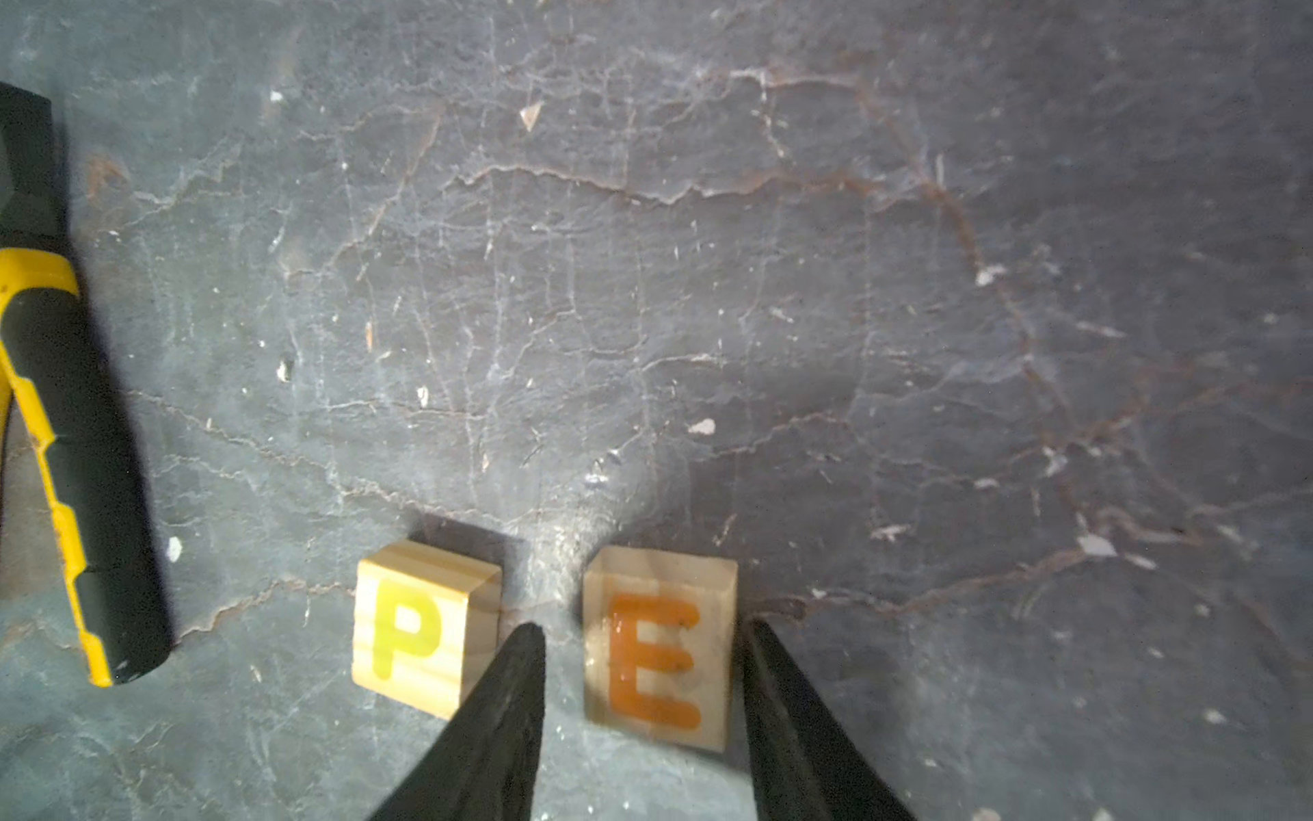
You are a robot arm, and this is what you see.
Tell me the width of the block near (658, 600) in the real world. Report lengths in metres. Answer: 0.029m
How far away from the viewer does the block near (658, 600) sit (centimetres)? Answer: 8.9cm
